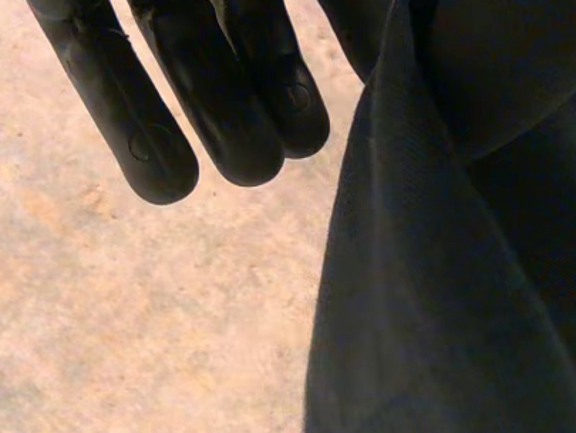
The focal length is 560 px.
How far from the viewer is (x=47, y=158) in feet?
2.23

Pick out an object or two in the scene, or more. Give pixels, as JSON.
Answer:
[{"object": "cloth", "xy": [563, 274]}]

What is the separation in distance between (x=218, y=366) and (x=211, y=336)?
1.56 inches

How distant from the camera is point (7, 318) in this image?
2.220 ft

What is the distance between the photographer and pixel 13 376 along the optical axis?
26.77 inches

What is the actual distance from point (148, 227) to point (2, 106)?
224 millimetres

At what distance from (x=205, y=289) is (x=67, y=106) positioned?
283 mm

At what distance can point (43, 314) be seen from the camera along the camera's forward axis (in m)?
0.68

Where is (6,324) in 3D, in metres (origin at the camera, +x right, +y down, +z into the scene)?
(-0.333, 0.127, 0.676)

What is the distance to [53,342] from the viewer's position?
2.255ft

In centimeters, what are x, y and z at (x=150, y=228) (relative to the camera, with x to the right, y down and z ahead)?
(-17.2, 1.5, 70.7)

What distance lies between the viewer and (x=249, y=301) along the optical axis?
0.73 meters

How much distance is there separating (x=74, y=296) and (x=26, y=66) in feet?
0.93

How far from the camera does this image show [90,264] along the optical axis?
0.69m

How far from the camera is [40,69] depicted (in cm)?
67.6
